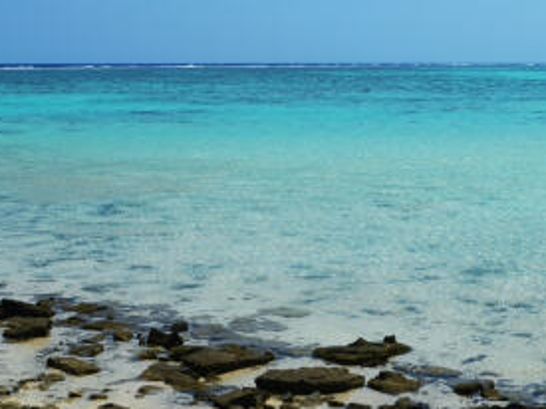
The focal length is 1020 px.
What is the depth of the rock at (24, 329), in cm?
880.5
